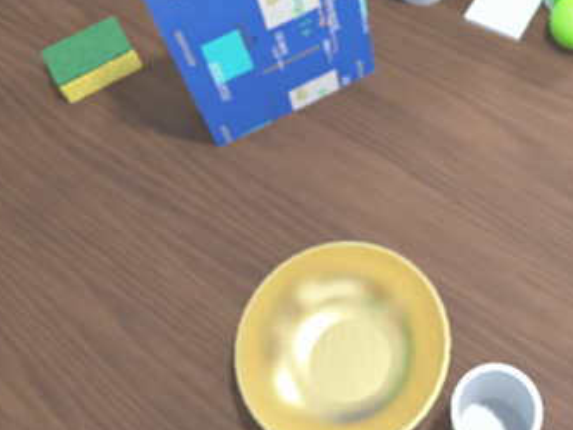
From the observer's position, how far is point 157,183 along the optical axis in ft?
2.85

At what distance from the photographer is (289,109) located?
868mm

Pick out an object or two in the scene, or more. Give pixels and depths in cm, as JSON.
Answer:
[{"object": "mug", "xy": [494, 425], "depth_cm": 69.9}, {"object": "bowl", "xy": [342, 349], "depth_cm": 75.2}, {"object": "tile", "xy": [503, 9], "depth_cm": 87.2}]

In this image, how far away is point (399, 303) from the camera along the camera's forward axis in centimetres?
74.5

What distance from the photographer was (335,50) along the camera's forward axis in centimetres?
81.8

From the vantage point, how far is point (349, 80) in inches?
34.29

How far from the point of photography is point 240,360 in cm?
71.6
